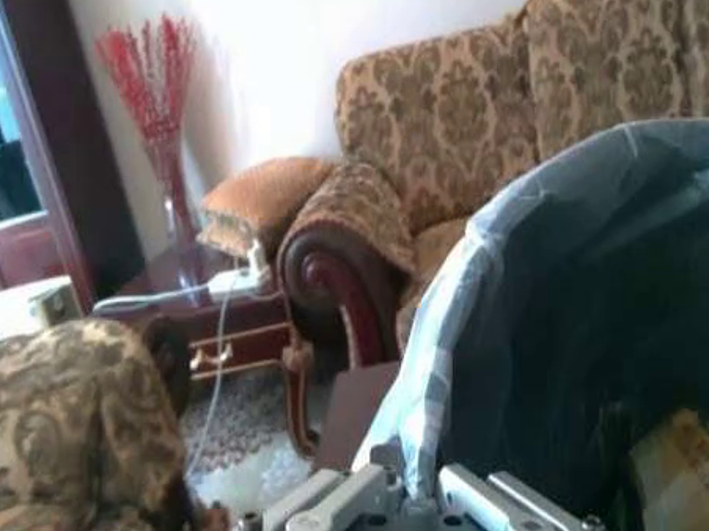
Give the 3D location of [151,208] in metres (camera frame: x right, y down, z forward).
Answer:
(-0.987, -0.210, 2.539)

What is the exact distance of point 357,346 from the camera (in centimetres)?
154.3

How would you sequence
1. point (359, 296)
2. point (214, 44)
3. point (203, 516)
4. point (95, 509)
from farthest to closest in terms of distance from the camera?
point (214, 44), point (359, 296), point (203, 516), point (95, 509)

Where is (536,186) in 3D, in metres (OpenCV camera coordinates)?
(0.078, -0.025, 0.215)

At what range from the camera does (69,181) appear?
7.207 ft

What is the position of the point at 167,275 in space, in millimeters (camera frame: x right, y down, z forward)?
(-737, 31, 2047)

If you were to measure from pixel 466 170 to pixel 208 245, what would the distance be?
106.3 cm

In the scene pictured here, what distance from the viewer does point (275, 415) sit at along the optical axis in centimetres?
205.3

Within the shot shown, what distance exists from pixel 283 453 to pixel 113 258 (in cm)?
115.1

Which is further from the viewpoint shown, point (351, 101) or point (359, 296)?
point (351, 101)

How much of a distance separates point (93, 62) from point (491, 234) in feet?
8.583

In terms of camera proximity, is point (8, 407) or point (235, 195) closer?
point (8, 407)

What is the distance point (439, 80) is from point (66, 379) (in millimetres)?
1431

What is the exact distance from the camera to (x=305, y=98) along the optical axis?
2312mm

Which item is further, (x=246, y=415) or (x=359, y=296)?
(x=246, y=415)

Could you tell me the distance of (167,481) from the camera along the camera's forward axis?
1059 millimetres

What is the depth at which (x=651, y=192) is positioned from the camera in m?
0.220

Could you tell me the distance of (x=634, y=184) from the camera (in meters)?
0.217

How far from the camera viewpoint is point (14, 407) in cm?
106.7

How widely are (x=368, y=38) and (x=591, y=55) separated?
903 mm

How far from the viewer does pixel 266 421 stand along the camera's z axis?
6.669 ft

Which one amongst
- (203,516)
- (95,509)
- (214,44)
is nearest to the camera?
(95,509)

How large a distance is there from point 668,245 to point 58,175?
2.359 metres
